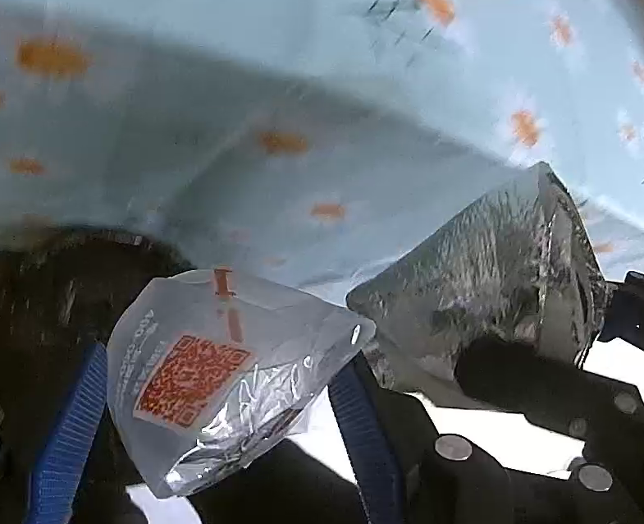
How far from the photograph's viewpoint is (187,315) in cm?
10.5

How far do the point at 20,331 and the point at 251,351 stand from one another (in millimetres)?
391

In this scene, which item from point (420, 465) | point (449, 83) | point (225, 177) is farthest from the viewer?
point (225, 177)

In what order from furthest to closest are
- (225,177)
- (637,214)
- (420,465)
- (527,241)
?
(637,214), (225,177), (527,241), (420,465)

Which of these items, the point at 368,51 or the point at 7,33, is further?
the point at 368,51

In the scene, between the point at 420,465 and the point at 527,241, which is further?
the point at 527,241

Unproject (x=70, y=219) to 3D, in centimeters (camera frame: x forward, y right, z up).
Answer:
(37.8, -20.5, 3.3)

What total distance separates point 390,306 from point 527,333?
0.04 metres

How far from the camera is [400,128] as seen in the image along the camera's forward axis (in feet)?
0.65

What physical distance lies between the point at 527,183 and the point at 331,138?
0.09m

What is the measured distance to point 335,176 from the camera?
9.95 inches

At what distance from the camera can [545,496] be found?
0.249 feet

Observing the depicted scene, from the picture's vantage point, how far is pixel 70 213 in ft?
1.18

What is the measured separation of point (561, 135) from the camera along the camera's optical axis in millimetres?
262

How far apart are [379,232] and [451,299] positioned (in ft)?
0.70

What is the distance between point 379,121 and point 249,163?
0.253ft

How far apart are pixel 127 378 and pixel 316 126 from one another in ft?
0.44

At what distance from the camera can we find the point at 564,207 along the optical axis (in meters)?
0.14

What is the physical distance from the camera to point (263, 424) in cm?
8.8

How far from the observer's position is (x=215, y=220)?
1.148 feet

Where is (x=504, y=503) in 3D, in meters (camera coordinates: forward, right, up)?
(0.070, 0.030, -0.038)

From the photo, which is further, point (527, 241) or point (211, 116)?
point (211, 116)

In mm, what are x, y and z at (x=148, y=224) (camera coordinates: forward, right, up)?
(392, -139, 30)
